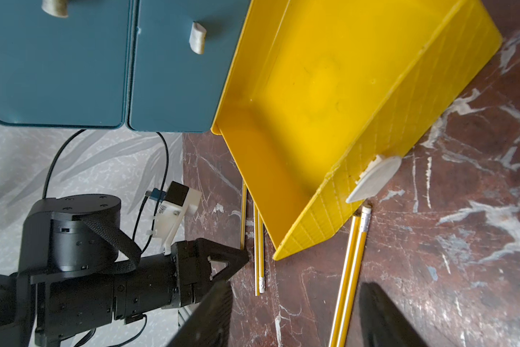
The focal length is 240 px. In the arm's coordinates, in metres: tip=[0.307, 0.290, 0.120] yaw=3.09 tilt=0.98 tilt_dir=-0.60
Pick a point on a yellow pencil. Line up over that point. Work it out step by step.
Yellow pencil: pixel (357, 217)
Spot straight below the gripper: (427, 231)
Gap right in the image ≈ -0.053 m
Gap up in the image ≈ -0.002 m
Image right, in the arm's axes = (cos(yaw), sin(yaw)) = (cos(3.09), sin(3.09)) = (-0.999, 0.052)
Image up, in the arm's axes = (-sin(yaw), cos(yaw)) = (-0.052, -0.999)
Move = gap right · image right + gap up · image up = -0.053 · (-0.999, 0.052) + (-0.002) · (-0.052, -0.999) = (0.053, -0.001) m
Goal = tip + move = (0.307, 0.290) + (0.053, -0.001) = (0.360, 0.289) m
Distance to move = √(0.053² + (-0.001)²) = 0.053 m
Lined up before moving (within 0.02 m)? 0.053 ≥ 0.02, so no
